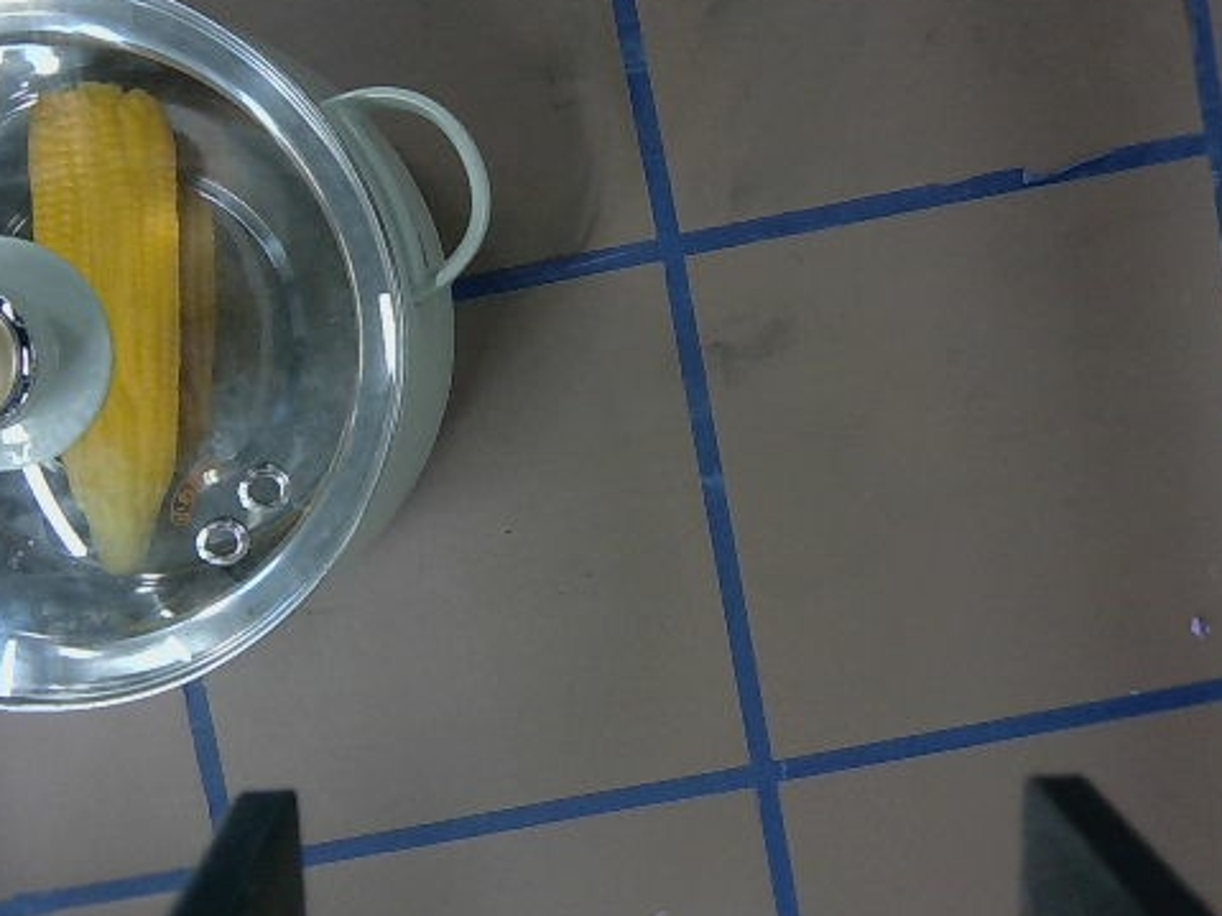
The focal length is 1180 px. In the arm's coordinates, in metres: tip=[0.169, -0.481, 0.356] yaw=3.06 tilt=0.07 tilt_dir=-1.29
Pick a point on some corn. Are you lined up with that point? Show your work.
Corn: at (103, 167)
Spot straight below the gripper: (615, 478)
Offset right in the image ≈ -0.180 m
Offset up in the image ≈ 0.125 m
Image right, in the arm's axes = (cos(yaw), sin(yaw)) = (cos(3.06), sin(3.06)) = (-0.997, 0.082)
Image up, in the arm's axes = (-sin(yaw), cos(yaw)) = (-0.082, -0.997)
Move = offset right × image right + offset up × image up = -0.180 × (-0.997, 0.082) + 0.125 × (-0.082, -0.997) = (0.169, -0.139) m
Goal = tip + move = (0.169, -0.481) + (0.169, -0.139) = (0.338, -0.620) m
Distance to move = √(0.169² + (-0.139)²) = 0.219 m
Lined up (within 0.02 m)? 0.219 ≥ 0.02, so no
